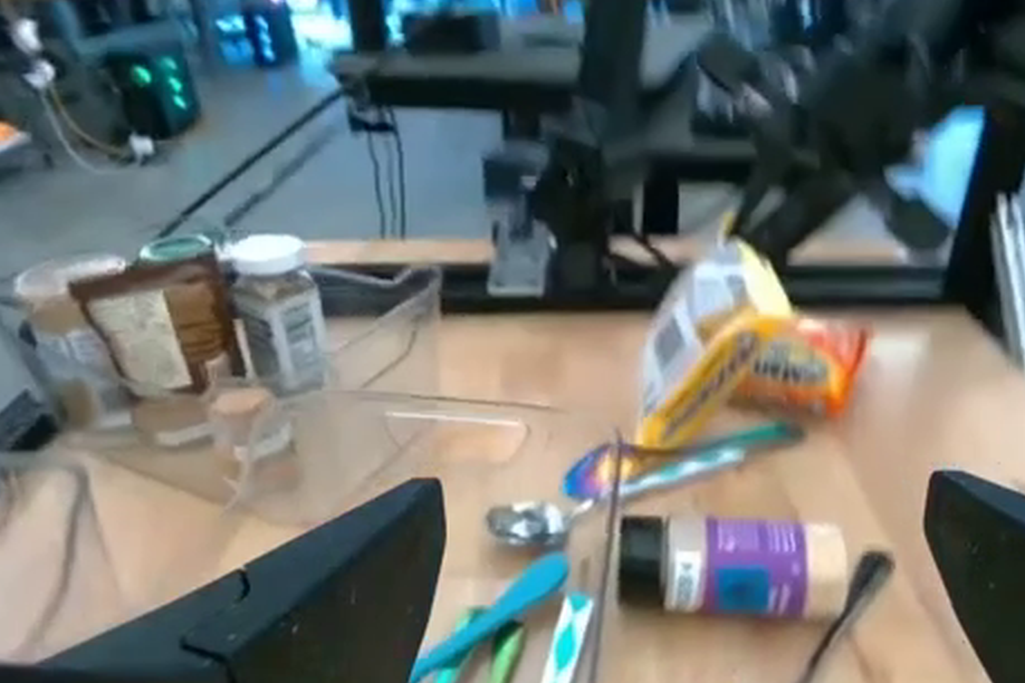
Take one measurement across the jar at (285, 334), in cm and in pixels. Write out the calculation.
Actual size: about 11.3 cm
Opposite edges: (258, 234), (301, 391)
Apparent size = sqrt((301 - 258)^2 + (391 - 234)^2) = 163 px
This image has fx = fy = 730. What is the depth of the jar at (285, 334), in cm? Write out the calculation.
Depth = focal length * actual size / apparent size = 730 * 11.3 / 163 = 50.6 cm
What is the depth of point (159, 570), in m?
0.387
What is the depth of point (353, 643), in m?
0.079
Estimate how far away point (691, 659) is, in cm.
34.3
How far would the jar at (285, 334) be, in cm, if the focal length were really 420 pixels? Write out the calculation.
Depth = focal length * actual size / apparent size = 420 * 11.3 / 163 = 29.1 cm
